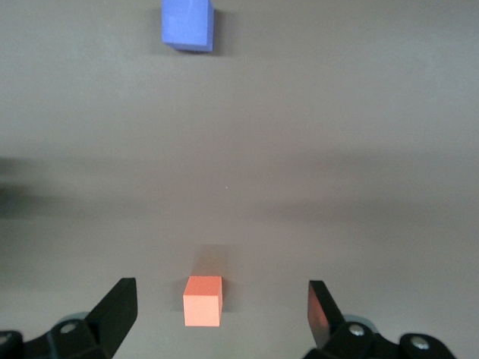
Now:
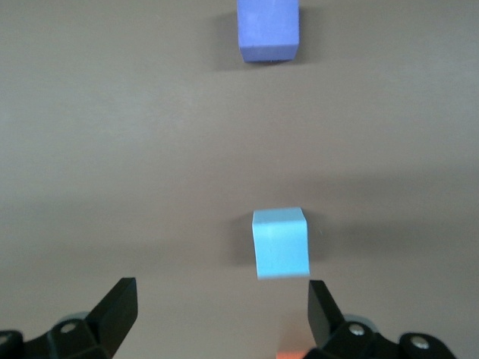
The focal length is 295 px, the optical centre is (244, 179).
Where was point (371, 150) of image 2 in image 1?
[268, 129]
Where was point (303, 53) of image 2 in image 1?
[220, 47]
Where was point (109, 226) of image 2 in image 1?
[62, 170]
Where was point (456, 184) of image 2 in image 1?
[329, 161]
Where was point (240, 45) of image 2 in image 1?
[163, 40]
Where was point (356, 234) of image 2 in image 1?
[253, 191]
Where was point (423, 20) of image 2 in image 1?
[313, 33]
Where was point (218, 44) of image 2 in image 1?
[153, 32]
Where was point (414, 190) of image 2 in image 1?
[298, 163]
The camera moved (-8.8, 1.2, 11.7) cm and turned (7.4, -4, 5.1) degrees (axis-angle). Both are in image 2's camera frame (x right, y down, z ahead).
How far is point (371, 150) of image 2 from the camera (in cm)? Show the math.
In image 1: (268, 129)
Lens distortion: small
Without the rotation = (268, 129) rotated by (-7.4, 4, -5.1) degrees = (286, 164)
Shift in x = 286 - 371 = -85 px
Pixels from centre = 286 - 244 = 42 px
Depth = (focal length × move right - pixels from centre × move ahead) / shift = (295 × (-8.8) - 42 × 11.7) / (-85) = (-2596 - 491.4) / (-85) = -3087.4 / (-85) = 36.3 cm
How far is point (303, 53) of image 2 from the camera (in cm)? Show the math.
In image 1: (220, 47)
Lens distortion: small
Without the rotation = (220, 47) rotated by (-7.4, 4, -5.1) degrees = (232, 92)
Shift in x = 232 - 303 = -71 px
Pixels from centre = 232 - 244 = -12 px
Depth = (focal length × move right - pixels from centre × move ahead) / shift = (295 × (-8.8) - (-12) × 11.7) / (-71) = (-2596 - (-140.4)) / (-71) = -2455.6 / (-71) = 34.6 cm
